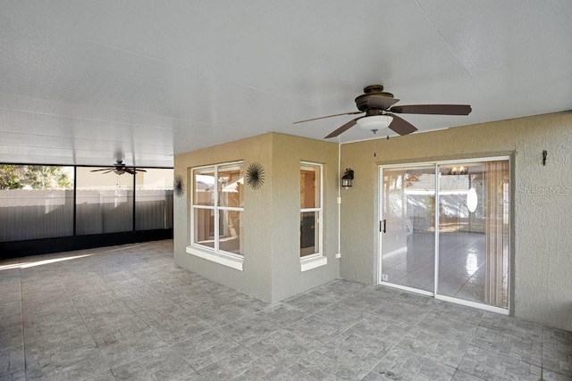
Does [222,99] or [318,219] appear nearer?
[222,99]

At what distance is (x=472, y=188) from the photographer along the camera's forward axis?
4105 mm

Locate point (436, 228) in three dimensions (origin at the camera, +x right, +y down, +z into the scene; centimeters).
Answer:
(232, 59, 439)

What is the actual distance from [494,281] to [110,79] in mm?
5030

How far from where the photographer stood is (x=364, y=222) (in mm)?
4949

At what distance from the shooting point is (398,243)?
196 inches

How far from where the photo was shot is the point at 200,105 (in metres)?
2.96

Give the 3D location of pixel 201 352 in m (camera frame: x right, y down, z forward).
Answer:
(-0.86, 1.65, 2.91)

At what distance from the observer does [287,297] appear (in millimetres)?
4352

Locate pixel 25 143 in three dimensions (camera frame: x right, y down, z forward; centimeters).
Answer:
(-444, -81, 486)

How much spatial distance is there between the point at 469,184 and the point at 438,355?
8.08 feet

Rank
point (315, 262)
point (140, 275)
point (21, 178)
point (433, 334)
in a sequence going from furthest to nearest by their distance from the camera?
point (21, 178) → point (140, 275) → point (315, 262) → point (433, 334)

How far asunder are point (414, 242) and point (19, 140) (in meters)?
6.73

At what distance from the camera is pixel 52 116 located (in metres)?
3.26

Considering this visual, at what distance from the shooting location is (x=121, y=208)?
372 inches

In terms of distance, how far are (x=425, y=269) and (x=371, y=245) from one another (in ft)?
3.08

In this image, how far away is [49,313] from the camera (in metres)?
3.92

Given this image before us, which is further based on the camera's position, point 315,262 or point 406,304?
point 315,262

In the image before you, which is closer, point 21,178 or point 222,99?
point 222,99

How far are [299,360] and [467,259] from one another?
302cm

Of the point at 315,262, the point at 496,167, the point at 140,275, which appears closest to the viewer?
the point at 496,167

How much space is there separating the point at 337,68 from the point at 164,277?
5111 mm

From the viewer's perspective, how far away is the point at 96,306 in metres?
4.16
